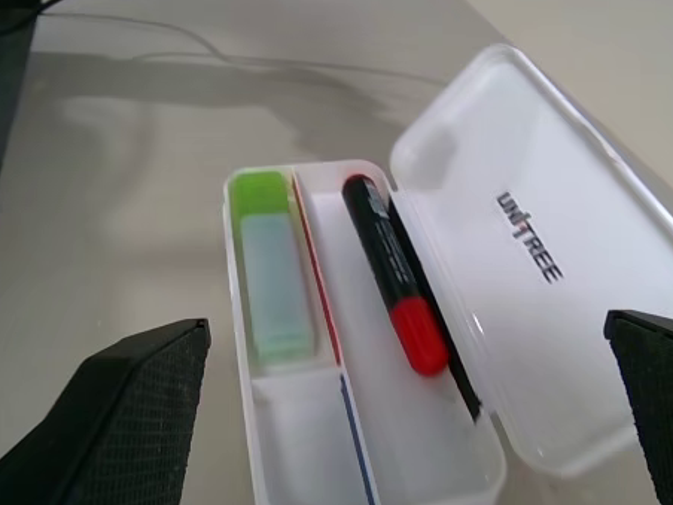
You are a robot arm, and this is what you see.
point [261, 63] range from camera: 0.445 m
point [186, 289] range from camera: 0.274 m
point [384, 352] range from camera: 0.245 m
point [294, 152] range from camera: 0.364 m
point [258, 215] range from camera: 0.279 m
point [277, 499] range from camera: 0.196 m
